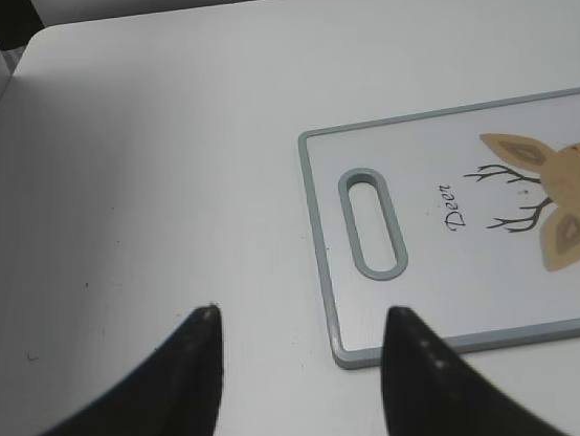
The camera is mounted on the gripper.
Question: Where along the depth axis is the spot at (276, 222), counting from the camera?
Answer: Around 423 mm

Question: Where along the depth axis is the spot at (260, 264), counting from the camera?
Answer: Around 399 mm

Question: Where along the depth axis is the spot at (561, 234), counting from the camera?
Answer: Around 386 mm

Question: Where along the depth axis is the spot at (80, 392), counting from the camera?
Answer: Around 349 mm

Question: Where along the depth axis is the spot at (559, 51), counting from the camera?
Answer: Around 523 mm

Question: Where along the depth axis is the spot at (192, 265), counting from the camera?
Answer: Around 404 mm

Question: Give me the range from the camera to the spot at (54, 149).
Answer: Around 500 mm

